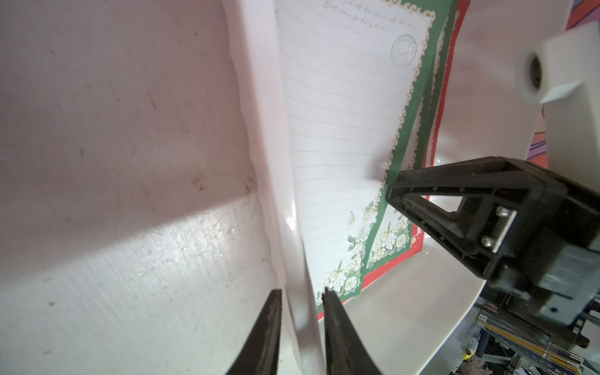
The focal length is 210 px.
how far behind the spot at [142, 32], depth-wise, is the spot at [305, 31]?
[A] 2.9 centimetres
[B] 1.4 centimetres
[A] 2.9 centimetres
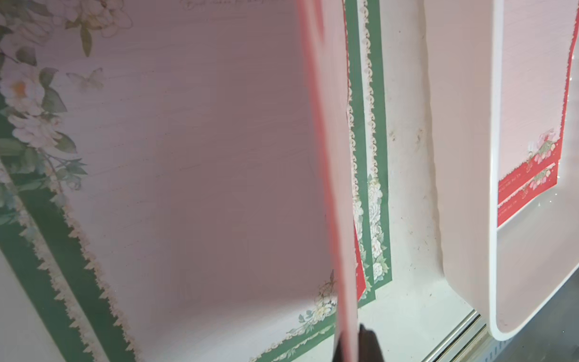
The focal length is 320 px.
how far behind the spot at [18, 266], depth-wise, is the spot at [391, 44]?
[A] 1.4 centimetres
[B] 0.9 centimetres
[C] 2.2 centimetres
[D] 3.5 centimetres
[D] 3.5 centimetres
